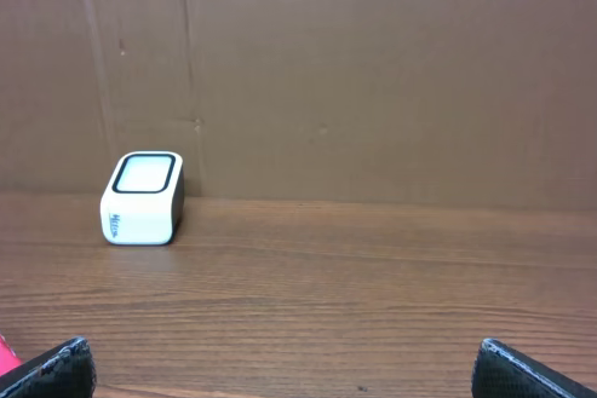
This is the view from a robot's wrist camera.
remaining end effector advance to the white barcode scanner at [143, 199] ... 38.2 centimeters.
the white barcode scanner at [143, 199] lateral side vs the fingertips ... Left.
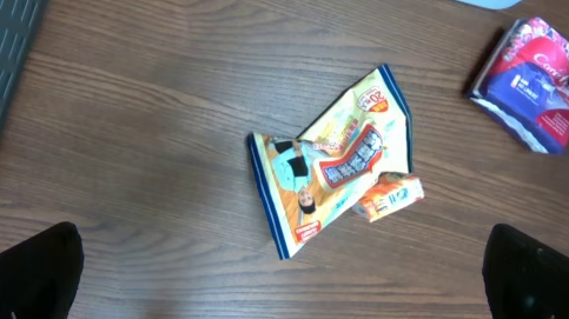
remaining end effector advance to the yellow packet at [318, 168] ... 27.8 centimeters.
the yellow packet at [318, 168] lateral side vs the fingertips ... Right.
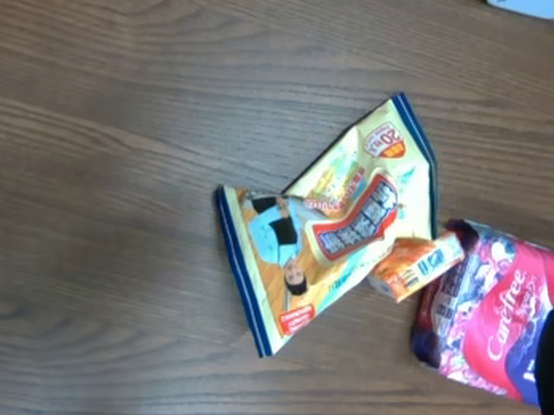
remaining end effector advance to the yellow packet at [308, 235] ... 27.7 centimeters.
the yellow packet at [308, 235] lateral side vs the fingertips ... Right.
